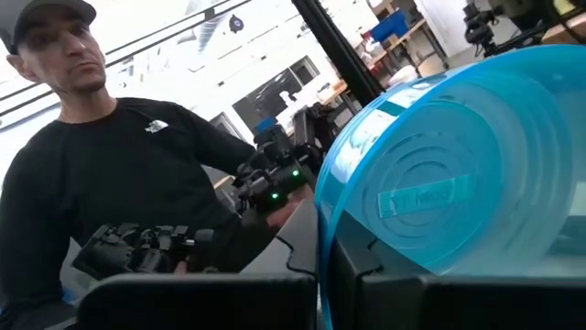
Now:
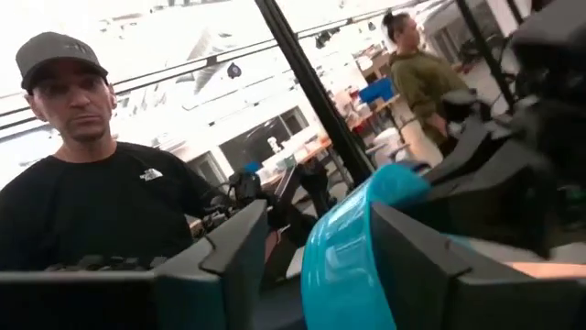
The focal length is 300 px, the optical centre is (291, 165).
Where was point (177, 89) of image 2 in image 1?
[180, 50]
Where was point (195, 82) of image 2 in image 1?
[197, 41]
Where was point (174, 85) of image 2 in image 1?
[176, 46]
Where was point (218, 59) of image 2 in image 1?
[216, 10]
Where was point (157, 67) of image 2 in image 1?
[155, 28]
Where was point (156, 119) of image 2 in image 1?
[164, 85]
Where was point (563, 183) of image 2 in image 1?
out of view
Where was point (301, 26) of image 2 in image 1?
out of view
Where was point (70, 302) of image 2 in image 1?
on the gripper
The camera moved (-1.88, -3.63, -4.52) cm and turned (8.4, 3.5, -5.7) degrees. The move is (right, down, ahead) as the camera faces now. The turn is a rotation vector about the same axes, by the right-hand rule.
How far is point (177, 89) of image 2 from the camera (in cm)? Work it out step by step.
Same point in image 1: (180, 50)
Lens distortion: small
Corrected for the turn = (180, 50) rotated by (-8.4, -3.5, 5.7) degrees = (174, 85)
Shift in y = 85 - 89 = -4 px, too small to triangulate
Depth by eye: about 397.9 cm
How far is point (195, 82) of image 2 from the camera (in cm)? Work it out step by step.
Same point in image 1: (197, 41)
Lens distortion: small
Corrected for the turn = (197, 41) rotated by (-8.4, -3.5, 5.7) degrees = (192, 79)
Shift in x = 192 - 195 = -3 px, too small to triangulate
Depth by eye: about 407.9 cm
